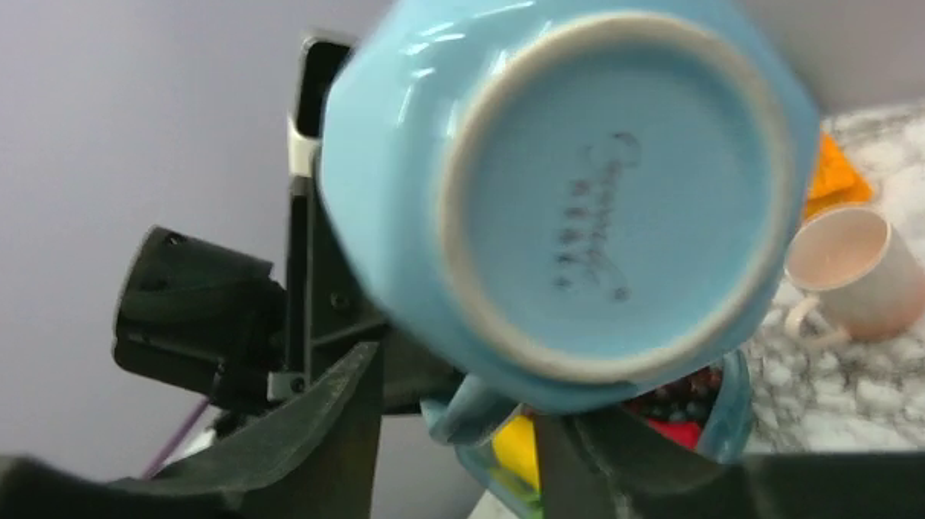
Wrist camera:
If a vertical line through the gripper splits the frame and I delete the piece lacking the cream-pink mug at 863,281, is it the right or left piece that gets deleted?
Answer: left
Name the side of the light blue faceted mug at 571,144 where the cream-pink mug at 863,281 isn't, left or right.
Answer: left
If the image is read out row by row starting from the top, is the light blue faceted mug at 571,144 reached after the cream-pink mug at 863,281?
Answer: no
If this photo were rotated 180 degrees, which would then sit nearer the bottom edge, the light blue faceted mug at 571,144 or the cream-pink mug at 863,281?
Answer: the light blue faceted mug
